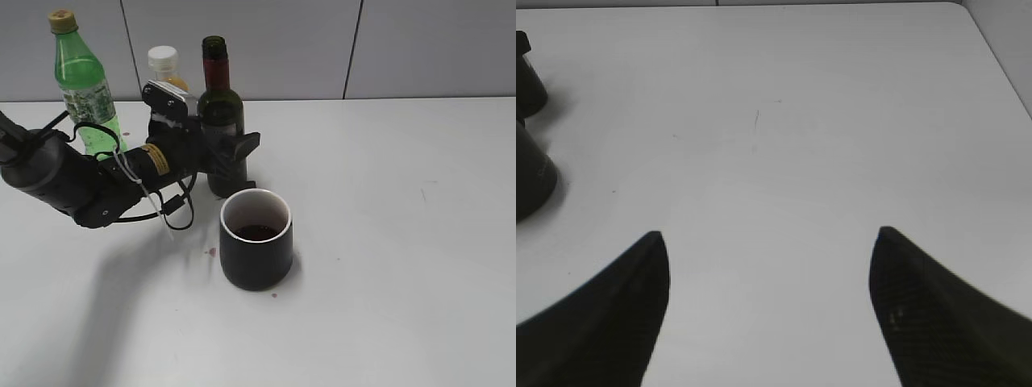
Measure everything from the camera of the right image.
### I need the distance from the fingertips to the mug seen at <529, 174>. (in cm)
About 32.7 centimetres straight-line.

